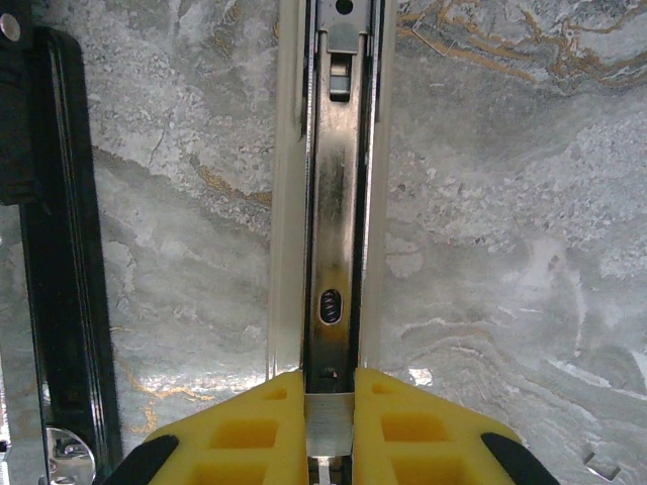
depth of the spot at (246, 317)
0.129 m.
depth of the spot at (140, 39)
0.113 m.
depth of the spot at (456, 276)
0.129 m.
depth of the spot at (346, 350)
0.097 m.
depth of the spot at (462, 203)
0.124 m.
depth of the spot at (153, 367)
0.132 m.
